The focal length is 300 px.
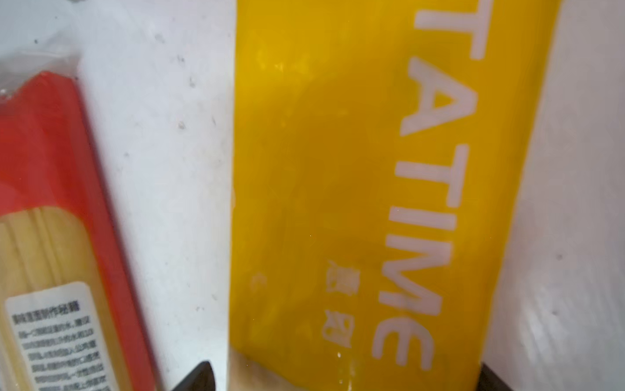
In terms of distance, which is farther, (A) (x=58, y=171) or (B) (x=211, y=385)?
(A) (x=58, y=171)

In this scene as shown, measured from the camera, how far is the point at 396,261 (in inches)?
2.91

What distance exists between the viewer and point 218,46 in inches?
4.29

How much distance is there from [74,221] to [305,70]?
105mm

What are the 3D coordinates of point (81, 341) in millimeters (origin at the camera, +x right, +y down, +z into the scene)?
(-88, 53, 119)

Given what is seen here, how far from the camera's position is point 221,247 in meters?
0.12

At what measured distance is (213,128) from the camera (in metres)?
0.11

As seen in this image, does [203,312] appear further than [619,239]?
Yes

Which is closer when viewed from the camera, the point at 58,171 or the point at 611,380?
the point at 611,380

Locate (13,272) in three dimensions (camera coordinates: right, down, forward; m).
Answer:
(-0.113, 0.028, 0.120)

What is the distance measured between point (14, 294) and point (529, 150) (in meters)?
0.19

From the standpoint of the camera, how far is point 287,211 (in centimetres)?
8.4

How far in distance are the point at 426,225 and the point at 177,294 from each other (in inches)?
4.20

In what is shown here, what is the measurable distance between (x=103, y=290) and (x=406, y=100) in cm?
13.0

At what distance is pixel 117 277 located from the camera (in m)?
0.13

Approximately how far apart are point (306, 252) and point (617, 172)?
8.9 centimetres

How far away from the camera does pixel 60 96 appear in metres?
0.12

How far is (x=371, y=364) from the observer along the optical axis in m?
0.08

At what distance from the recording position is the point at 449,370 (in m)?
0.07

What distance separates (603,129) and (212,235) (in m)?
0.13

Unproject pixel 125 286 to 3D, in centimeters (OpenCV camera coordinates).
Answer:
(-7.8, 3.6, 13.0)
